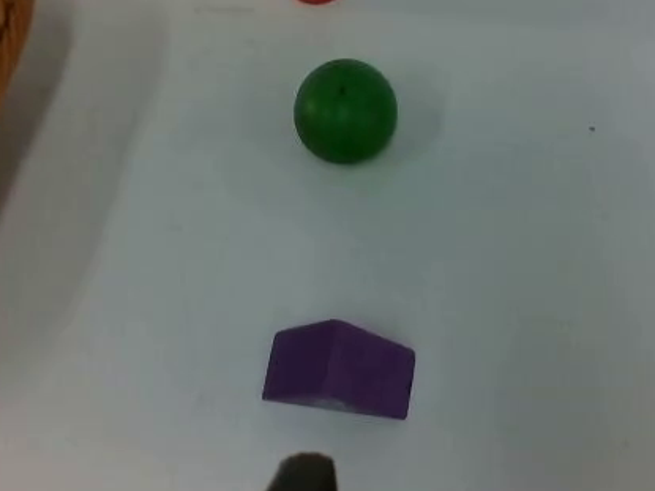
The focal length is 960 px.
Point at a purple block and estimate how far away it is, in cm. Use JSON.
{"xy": [325, 365], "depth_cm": 35.6}
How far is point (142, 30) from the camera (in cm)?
46.0
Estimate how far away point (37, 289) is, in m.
0.411
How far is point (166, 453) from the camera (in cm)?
38.0
